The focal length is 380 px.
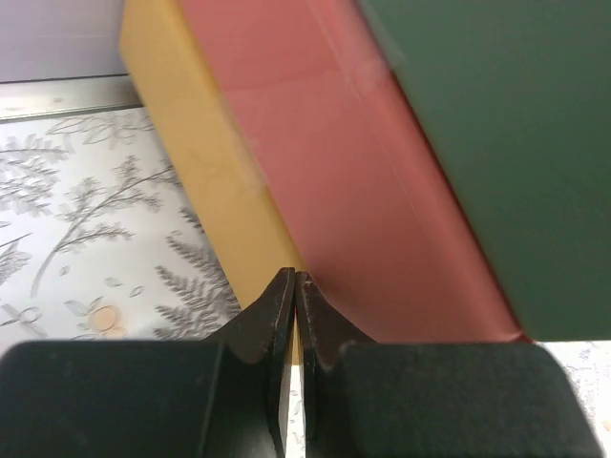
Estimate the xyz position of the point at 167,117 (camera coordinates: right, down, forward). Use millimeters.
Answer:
(-65, -57, 186)

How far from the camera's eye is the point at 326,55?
0.11 m

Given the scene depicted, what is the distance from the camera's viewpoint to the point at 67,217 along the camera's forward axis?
18.5 cm

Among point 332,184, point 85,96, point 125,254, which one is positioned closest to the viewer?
point 332,184

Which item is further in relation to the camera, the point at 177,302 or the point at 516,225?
the point at 177,302

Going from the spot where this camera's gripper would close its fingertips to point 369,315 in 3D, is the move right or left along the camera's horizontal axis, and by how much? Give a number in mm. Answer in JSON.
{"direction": "right", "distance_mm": 26}

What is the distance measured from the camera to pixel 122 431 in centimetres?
2.9

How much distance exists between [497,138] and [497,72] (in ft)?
0.05

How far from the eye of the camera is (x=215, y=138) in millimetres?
159

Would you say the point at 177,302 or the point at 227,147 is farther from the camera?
the point at 177,302

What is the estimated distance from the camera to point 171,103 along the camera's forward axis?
176mm

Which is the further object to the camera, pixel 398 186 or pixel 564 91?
pixel 398 186

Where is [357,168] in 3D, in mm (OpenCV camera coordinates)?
(18, -19, 112)

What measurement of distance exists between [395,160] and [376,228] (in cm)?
2.2

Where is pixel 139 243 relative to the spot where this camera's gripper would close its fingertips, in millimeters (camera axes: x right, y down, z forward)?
(-83, -12, 50)

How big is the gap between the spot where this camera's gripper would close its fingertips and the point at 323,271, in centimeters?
1.7

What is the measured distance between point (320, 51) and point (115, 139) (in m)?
0.15

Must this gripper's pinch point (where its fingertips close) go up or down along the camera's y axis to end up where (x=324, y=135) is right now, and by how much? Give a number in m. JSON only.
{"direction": "up", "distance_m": 0.048}

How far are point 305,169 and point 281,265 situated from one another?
44 mm

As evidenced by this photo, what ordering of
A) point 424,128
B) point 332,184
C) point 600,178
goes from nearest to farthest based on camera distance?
point 600,178, point 424,128, point 332,184

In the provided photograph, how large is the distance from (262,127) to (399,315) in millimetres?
81

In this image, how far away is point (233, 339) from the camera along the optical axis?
7.9 centimetres

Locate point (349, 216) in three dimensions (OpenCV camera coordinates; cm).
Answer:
(1.7, -0.5, 12.0)

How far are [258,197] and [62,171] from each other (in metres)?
0.11

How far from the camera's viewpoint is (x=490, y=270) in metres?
0.10

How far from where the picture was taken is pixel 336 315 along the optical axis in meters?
0.10

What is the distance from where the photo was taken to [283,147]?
0.13 meters
